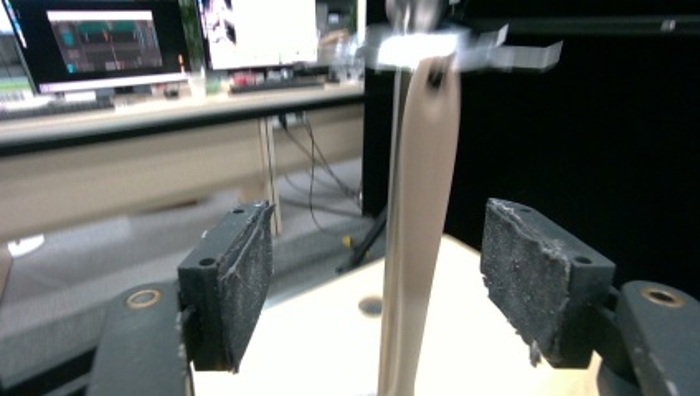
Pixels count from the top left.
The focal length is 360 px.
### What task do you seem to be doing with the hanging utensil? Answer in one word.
Grasping

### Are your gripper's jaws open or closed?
Open

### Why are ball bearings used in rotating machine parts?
They reduce friction so that the parts can turn smoothly.

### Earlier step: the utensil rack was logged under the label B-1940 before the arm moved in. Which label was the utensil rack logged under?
The utensil rack was logged under the label B-1940.

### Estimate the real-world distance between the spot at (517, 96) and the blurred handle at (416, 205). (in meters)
1.2 meters

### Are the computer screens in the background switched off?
No, they're lit

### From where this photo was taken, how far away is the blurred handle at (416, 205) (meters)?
0.2 meters

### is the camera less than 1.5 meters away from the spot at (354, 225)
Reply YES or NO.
NO

